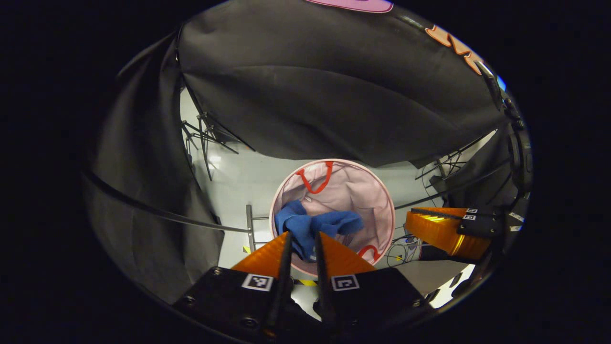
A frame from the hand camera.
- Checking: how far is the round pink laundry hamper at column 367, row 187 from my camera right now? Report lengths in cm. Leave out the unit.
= 43.4
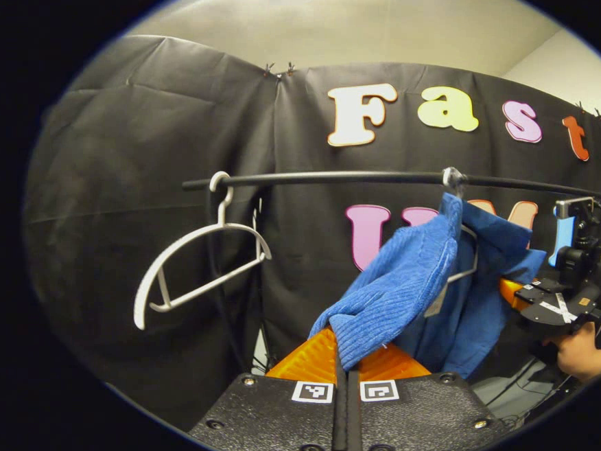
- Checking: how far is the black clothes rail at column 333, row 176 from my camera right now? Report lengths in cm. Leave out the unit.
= 28.8
